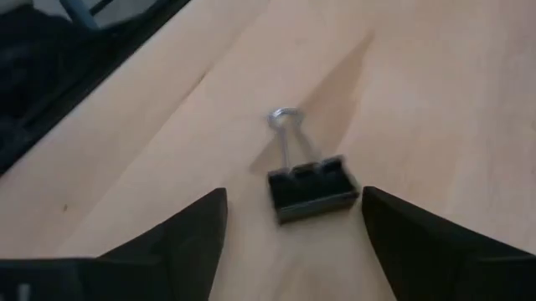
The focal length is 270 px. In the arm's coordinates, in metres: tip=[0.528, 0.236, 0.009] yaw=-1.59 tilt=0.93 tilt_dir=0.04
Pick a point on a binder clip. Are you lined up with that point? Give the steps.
Binder clip: pixel (311, 190)
Going straight down, the gripper lands at: (299, 197)
Error right in the image ≈ 0.004 m
Error up in the image ≈ -0.001 m
Image right, in the arm's axes = (cos(yaw), sin(yaw)) = (cos(-1.59), sin(-1.59)) = (-0.019, -1.000)
Image up, in the arm's axes = (-sin(yaw), cos(yaw)) = (1.000, -0.019)
Move = error right * image right + error up * image up = 0.004 * (-0.019, -1.000) + (-0.001) * (1.000, -0.019) = (-0.001, -0.004) m
New position = tip + move = (0.528, 0.236) + (-0.001, -0.004) = (0.527, 0.232) m
Distance to move = sqrt((-0.001)^2 + (-0.004)^2) = 0.004 m
Lined up (within 0.02 m)? 0.004 < 0.02, so yes
